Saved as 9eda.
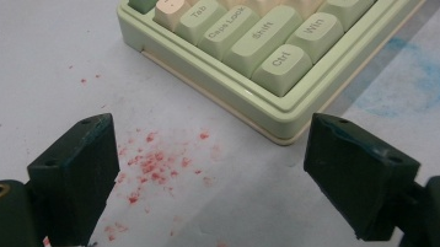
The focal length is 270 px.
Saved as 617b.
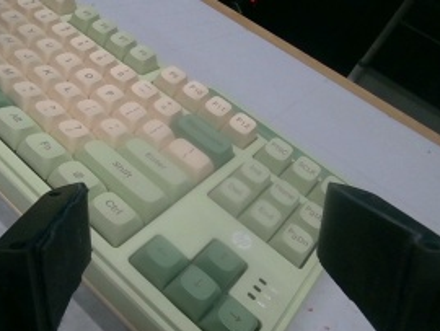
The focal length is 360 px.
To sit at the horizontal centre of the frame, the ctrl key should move right.
